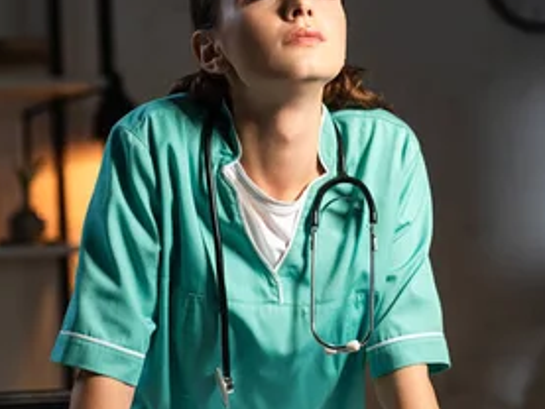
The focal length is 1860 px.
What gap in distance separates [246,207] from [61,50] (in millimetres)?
2694

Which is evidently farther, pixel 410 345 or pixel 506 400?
pixel 506 400

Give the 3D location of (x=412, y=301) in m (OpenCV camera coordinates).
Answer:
(0.14, 0.10, 1.89)

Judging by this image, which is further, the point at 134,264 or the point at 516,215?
the point at 516,215

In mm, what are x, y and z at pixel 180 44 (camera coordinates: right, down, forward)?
(-223, -388, 4534)

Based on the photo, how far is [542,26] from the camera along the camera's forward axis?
4.78 metres

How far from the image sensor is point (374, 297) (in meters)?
1.87

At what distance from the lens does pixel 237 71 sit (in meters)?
1.81

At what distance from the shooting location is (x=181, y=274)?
1.83 metres

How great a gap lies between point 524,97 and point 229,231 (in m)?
3.05

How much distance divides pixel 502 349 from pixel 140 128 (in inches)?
120

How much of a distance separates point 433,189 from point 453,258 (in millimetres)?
186

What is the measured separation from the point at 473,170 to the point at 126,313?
304cm

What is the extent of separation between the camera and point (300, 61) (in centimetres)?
173

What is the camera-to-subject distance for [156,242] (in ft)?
5.94

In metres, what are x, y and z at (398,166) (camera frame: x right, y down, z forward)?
(0.13, -0.04, 1.92)

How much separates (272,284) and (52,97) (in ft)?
8.44

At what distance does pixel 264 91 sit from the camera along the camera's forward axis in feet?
5.86

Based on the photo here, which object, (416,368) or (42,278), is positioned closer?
(416,368)

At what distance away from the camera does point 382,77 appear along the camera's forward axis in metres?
4.65

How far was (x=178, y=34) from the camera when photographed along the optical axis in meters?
4.54
